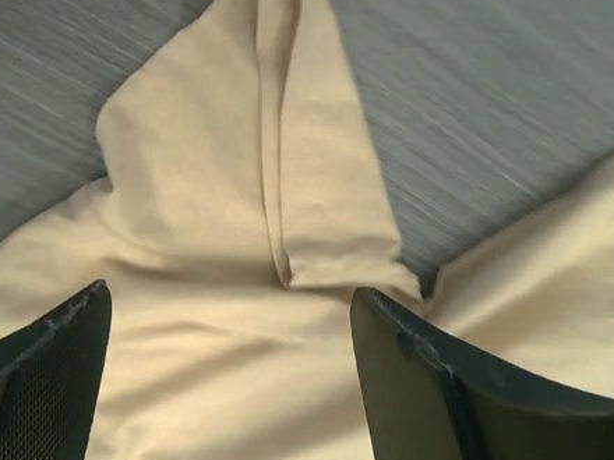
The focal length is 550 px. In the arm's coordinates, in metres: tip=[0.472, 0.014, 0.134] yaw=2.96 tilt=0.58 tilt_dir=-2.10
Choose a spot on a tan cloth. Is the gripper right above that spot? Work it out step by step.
Tan cloth: pixel (235, 225)
Where the gripper would land: (180, 183)
Gap right in the picture ≈ 0.027 m
Gap up in the picture ≈ -0.023 m
Picture right, in the arm's axes = (cos(yaw), sin(yaw)) = (cos(2.96), sin(2.96)) = (-0.984, 0.181)
Picture up, in the arm's axes = (-sin(yaw), cos(yaw)) = (-0.181, -0.984)
Move = gap right · picture right + gap up · picture up = 0.027 · (-0.984, 0.181) + (-0.023) · (-0.181, -0.984) = (-0.022, 0.028) m
New position = tip + move = (0.472, 0.014) + (-0.022, 0.028) = (0.450, 0.042) m
Distance to move = √((-0.022)² + 0.028²) = 0.036 m
Lined up (within 0.02 m)? 0.036 ≥ 0.02, so no
